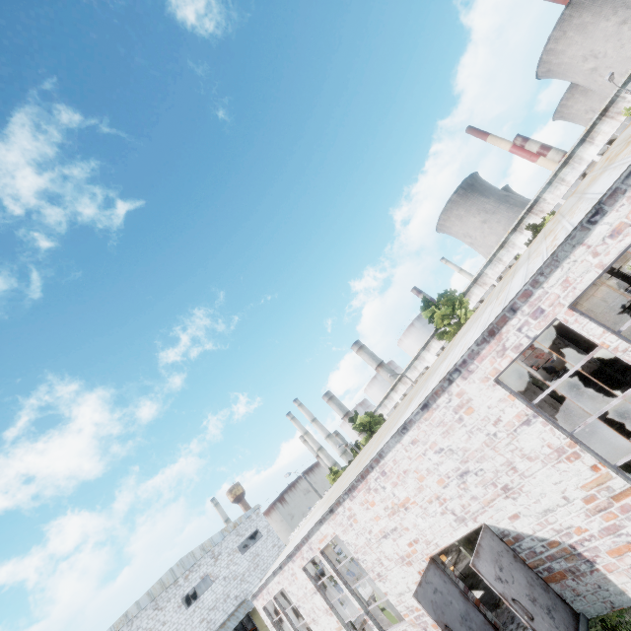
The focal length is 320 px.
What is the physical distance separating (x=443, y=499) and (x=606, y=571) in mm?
3059

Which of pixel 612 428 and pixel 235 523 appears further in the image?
pixel 235 523

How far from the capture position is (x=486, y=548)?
22.8ft

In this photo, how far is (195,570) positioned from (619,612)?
3697 cm

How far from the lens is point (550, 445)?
20.2 ft

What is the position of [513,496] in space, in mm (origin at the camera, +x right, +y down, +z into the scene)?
(4293, 3929, 6852)

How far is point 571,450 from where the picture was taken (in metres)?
5.96

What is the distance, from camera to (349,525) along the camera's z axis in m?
10.5

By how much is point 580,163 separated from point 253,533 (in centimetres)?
5392

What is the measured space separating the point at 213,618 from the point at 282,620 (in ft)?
62.8

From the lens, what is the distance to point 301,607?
13859 mm

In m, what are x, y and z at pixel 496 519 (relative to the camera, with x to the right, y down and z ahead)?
(4.14, 4.65, 7.21)

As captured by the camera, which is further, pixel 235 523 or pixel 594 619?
pixel 235 523

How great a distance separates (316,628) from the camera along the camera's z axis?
1340 centimetres

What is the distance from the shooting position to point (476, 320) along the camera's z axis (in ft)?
29.6

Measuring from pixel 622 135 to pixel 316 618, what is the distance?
19583mm

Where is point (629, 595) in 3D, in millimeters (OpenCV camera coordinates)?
(5863, 5219, 5891)

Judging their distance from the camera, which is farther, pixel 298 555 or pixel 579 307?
pixel 579 307

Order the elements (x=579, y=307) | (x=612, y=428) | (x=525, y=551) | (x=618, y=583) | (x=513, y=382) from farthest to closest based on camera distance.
(x=579, y=307) → (x=612, y=428) → (x=513, y=382) → (x=525, y=551) → (x=618, y=583)

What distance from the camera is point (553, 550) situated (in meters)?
6.57

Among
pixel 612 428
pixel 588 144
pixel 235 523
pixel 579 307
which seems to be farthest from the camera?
pixel 235 523

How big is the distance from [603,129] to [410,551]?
37.8 m

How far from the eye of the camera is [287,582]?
46.3 feet
